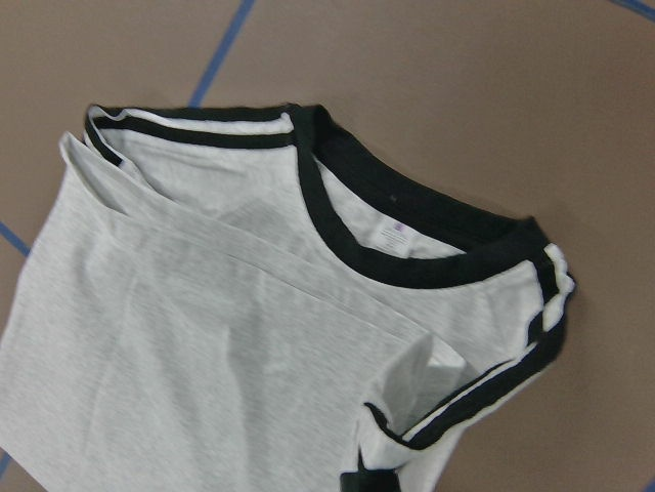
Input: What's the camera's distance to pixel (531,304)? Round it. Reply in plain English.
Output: 29 centimeters from the camera.
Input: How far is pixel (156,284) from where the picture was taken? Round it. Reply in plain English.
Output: I'd say 38 centimeters.
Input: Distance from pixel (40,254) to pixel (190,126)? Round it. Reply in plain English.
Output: Just about 18 centimeters.
